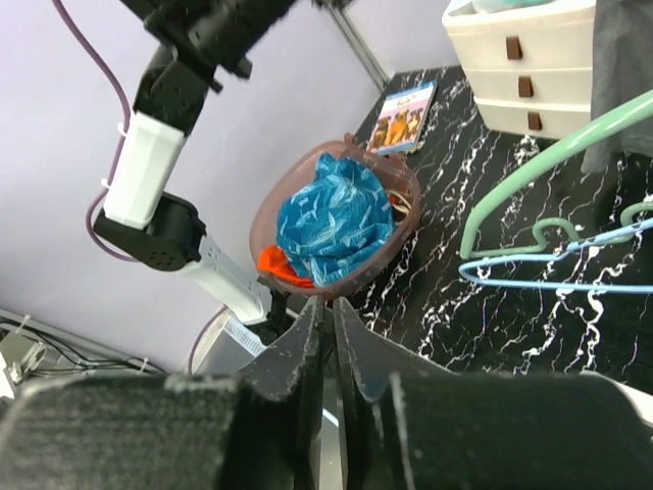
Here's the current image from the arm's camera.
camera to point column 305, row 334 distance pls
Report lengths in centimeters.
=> 11 centimeters
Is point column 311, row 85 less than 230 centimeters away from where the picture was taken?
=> Yes
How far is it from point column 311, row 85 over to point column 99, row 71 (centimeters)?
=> 51 centimeters
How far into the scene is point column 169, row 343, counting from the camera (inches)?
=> 39 inches
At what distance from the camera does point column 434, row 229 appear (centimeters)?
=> 78 centimeters
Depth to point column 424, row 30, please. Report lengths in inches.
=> 38 inches
